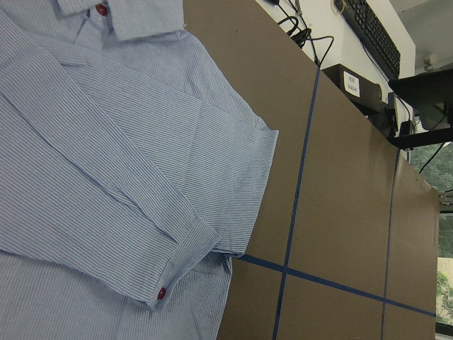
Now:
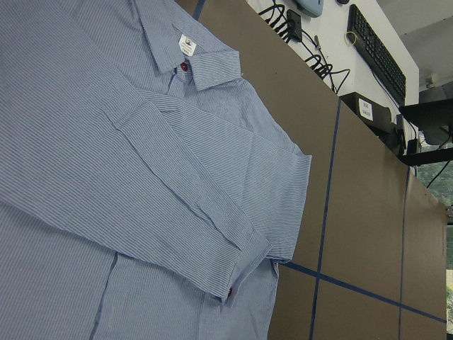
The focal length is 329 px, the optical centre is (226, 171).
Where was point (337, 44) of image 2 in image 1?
[323, 12]
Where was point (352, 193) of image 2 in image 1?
[331, 176]
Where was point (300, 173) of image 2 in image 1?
[263, 152]
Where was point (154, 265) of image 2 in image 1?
[50, 264]
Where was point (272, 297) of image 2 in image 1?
[223, 298]
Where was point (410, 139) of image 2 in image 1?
[403, 121]
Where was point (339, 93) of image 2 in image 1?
[322, 66]
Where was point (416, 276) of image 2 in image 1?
[403, 268]
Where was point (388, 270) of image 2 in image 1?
[371, 263]
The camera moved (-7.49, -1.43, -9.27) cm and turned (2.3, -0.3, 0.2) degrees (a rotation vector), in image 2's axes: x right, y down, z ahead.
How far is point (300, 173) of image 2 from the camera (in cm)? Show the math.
Match in image 1: (263, 152)
Lens distortion: small
Corrected for the turn = (263, 152) rotated by (-2.3, 0.3, -0.2) degrees = (265, 165)
Disparity in x = 265 - 300 = -35 px
Pixels from centre = 265 - 226 = 39 px
Depth = (focal length * move right - pixels from centre * move ahead) / disparity = (329 * (-7.49) - 39 * (-9.27)) / (-35) = (-2464.21 - (-361.53)) / (-35) = -2102.68 / (-35) = 60.1 cm
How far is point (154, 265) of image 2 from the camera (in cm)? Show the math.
Match in image 1: (50, 264)
Lens distortion: small
Corrected for the turn = (50, 264) rotated by (-2.3, 0.3, -0.2) degrees = (50, 279)
Disparity in x = 50 - 154 = -104 px
Pixels from centre = 50 - 226 = -176 px
Depth = (focal length * move right - pixels from centre * move ahead) / disparity = (329 * (-7.49) - (-176) * (-9.27)) / (-104) = (-2464.21 - 1631.52) / (-104) = -4095.73 / (-104) = 39.4 cm
